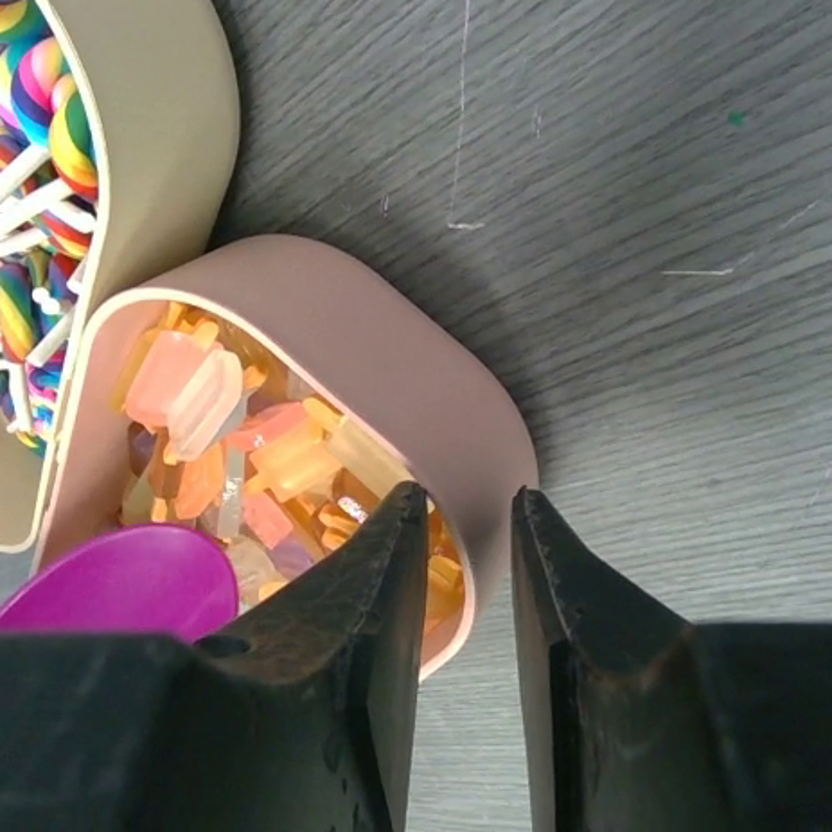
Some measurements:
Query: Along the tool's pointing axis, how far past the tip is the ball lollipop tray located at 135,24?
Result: 0.056 metres
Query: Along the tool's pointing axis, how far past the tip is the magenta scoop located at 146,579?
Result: 0.008 metres
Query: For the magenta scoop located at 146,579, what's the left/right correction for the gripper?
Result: 0.079 metres to the left
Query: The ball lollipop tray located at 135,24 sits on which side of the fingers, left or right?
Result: Left
